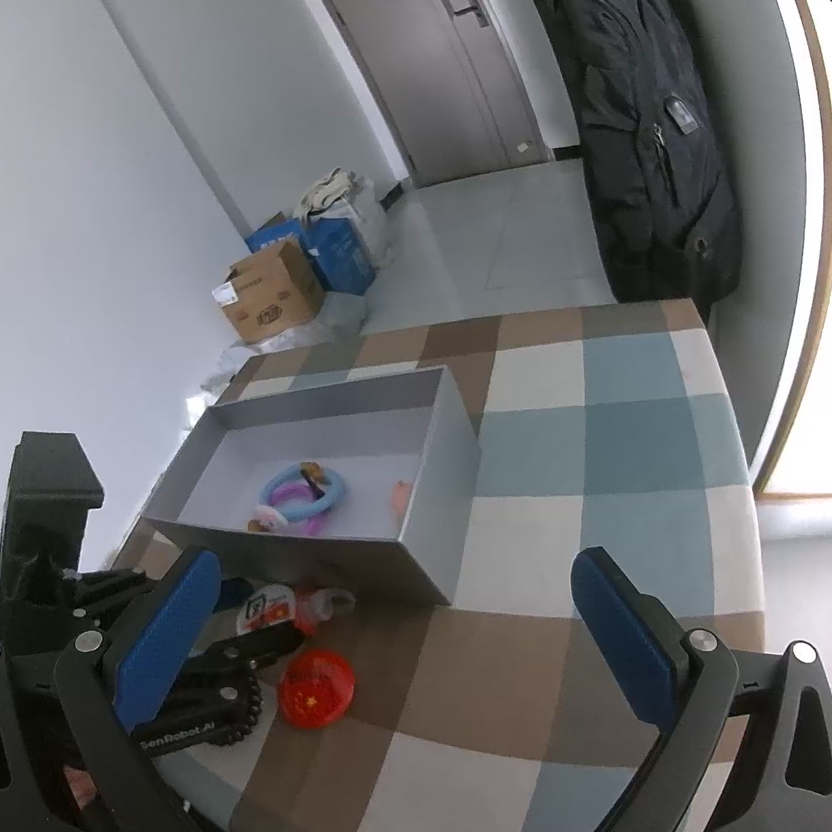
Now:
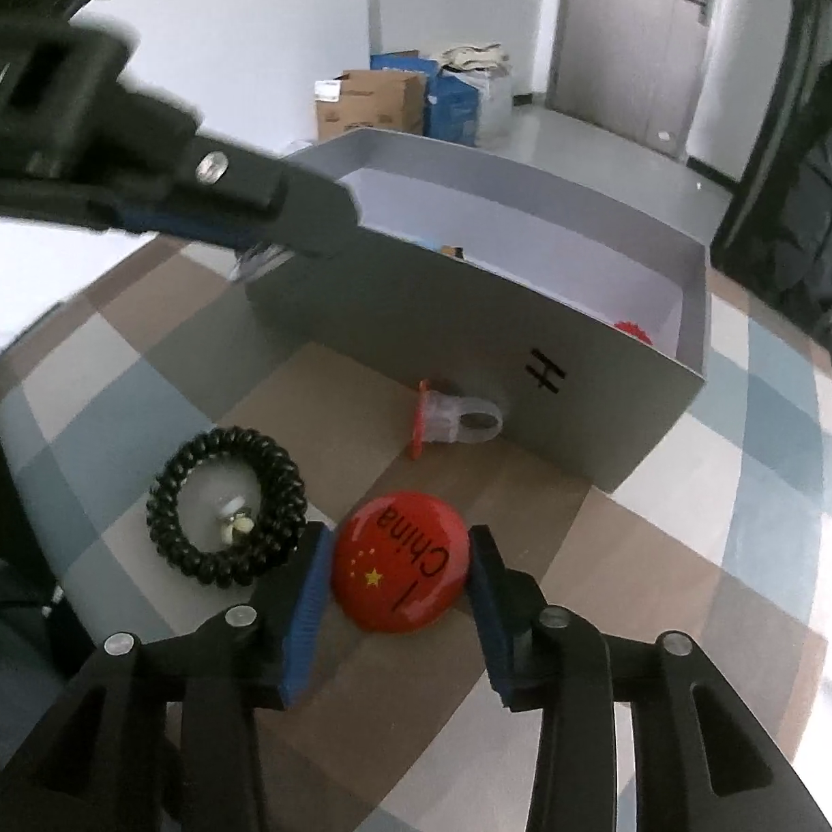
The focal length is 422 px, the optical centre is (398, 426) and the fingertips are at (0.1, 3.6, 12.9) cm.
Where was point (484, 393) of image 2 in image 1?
[332, 583]
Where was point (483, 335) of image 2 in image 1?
[296, 561]
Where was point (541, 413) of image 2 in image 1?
[366, 584]
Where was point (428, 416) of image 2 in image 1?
[305, 611]
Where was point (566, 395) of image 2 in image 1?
[359, 574]
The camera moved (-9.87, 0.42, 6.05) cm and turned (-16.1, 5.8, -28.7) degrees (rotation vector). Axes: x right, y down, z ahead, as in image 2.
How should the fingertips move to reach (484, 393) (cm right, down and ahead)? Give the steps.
In image 1: (332, 583)
Lens distortion: small
Without the rotation = (332, 583) rotated by (16.1, -5.8, 28.7) degrees = (255, 406)
Disparity in x = 255 - 484 = -229 px
Pixels from centre = 255 - 398 = -143 px
Depth = (focal length × move right - pixels from centre × move ahead) / disparity = (422 × (-9.87) - (-143) × 6.05) / (-229) = (-4165.14 - (-865.15)) / (-229) = -3299.99 / (-229) = 14.4 cm
Right of the camera = (x - centre x) × depth / focal length = (484 - 398) × 14.4 / 422 = 2.9 cm
Down from the camera = (y - centre y) × depth / focal length = (393 - 426) × 14.4 / 422 = -1.1 cm
From the fingertips = (right, down, depth) - fingertips = (2.9, -1.1, 14.4) - (0.1, 3.6, 12.9) = (2.8, -4.7, 1.5) cm
Would the fingertips close on that exact spot? no
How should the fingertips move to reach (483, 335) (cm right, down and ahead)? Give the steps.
In image 1: (296, 561)
Lens distortion: small
Without the rotation = (296, 561) rotated by (16.1, -5.8, 28.7) degrees = (231, 370)
Disparity in x = 231 - 483 = -252 px
Pixels from centre = 231 - 398 = -167 px
Depth = (focal length × move right - pixels from centre × move ahead) / disparity = (422 × (-9.87) - (-167) × 6.05) / (-252) = (-4165.14 - (-1010.35)) / (-252) = -3154.79 / (-252) = 12.5 cm
Right of the camera = (x - centre x) × depth / focal length = (483 - 398) × 12.5 / 422 = 2.5 cm
Down from the camera = (y - centre y) × depth / focal length = (335 - 426) × 12.5 / 422 = -2.7 cm
From the fingertips = (right, down, depth) - fingertips = (2.5, -2.7, 12.5) - (0.1, 3.6, 12.9) = (2.4, -6.3, -0.4) cm
Would the fingertips close on that exact spot? no
